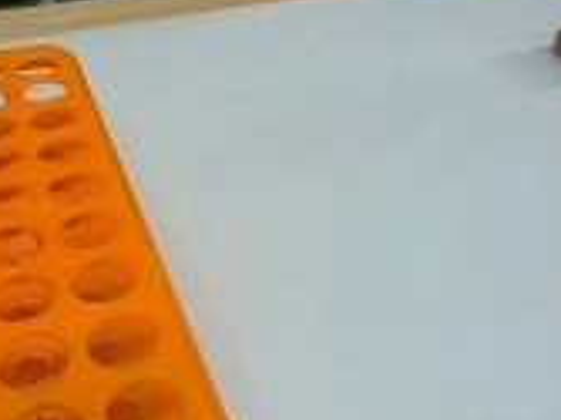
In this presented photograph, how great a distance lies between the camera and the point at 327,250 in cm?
29.0

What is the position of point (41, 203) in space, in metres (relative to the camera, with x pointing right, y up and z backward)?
(-0.076, 0.002, -0.225)

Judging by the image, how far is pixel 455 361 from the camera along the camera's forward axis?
253 millimetres

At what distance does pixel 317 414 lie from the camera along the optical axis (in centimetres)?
23.1

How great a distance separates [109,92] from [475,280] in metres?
0.205

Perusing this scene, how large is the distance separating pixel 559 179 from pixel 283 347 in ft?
0.535

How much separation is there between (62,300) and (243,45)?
26.8 cm

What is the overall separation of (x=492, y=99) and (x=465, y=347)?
181mm

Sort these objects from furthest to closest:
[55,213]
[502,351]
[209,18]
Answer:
1. [209,18]
2. [502,351]
3. [55,213]

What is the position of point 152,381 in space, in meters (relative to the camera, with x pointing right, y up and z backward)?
(-0.031, -0.041, -0.176)

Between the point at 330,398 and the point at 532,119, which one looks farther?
the point at 532,119

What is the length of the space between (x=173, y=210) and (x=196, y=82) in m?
0.112

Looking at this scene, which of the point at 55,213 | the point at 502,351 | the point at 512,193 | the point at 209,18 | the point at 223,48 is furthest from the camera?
the point at 209,18

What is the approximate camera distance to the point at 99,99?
1.210ft

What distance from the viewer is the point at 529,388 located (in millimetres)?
247

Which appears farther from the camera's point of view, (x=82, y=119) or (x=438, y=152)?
(x=438, y=152)

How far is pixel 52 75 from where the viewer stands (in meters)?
0.292

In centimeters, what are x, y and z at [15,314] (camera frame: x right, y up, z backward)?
(-7.2, -2.8, -19.3)

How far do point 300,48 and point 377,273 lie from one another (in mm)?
191

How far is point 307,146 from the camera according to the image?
348 millimetres

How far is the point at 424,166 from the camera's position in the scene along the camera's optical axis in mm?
342

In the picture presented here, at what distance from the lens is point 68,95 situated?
10.97 inches

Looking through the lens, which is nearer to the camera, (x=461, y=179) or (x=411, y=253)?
(x=411, y=253)
